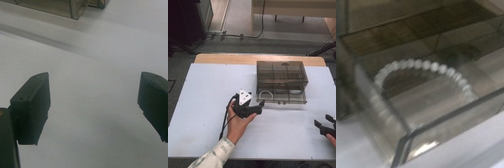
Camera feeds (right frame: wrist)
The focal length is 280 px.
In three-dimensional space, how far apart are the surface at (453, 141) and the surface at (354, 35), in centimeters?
~10.3 cm

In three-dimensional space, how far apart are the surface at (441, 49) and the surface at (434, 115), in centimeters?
~5.1 cm

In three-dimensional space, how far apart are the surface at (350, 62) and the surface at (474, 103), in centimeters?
~7.0 cm

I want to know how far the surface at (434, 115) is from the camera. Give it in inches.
~8.6 in

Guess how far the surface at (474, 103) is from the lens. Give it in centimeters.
~14.5 cm

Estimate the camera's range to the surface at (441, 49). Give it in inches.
~8.6 in

